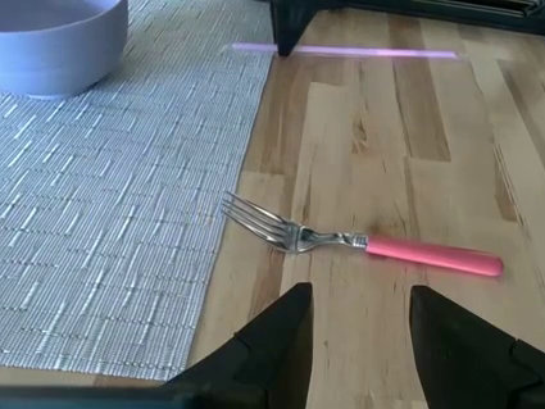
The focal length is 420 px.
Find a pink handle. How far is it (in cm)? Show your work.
Location: (472, 262)
Endpoints: (368, 242), (502, 267)
Size in the image = sqrt((502 - 368)^2 + (267 - 242)^2) = 136 px
Actual size ≈ 9.3 cm
Depth = focal length * actual size / size in the image = 420 * 9.3 / 136 = 28.7 cm
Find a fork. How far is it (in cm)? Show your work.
Location: (293, 237)
Endpoints: (225, 214), (491, 276)
Size in the image = sqrt((491 - 225)^2 + (276 - 214)^2) = 273 px
Actual size ≈ 19.1 cm
Depth = focal length * actual size / size in the image = 420 * 19.1 / 273 = 29.4 cm
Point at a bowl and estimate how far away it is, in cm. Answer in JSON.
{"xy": [39, 46], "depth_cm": 29.0}
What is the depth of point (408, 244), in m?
0.286
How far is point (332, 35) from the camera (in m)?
0.500
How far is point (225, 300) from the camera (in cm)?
25.1
